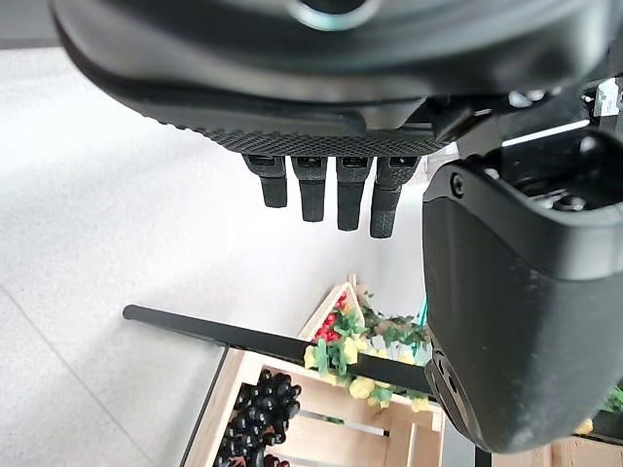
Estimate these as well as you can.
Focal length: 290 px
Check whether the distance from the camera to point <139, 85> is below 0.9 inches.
No.
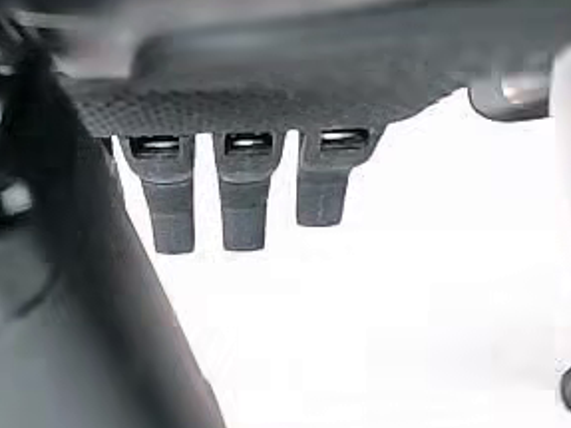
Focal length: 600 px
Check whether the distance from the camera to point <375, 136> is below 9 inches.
Yes.
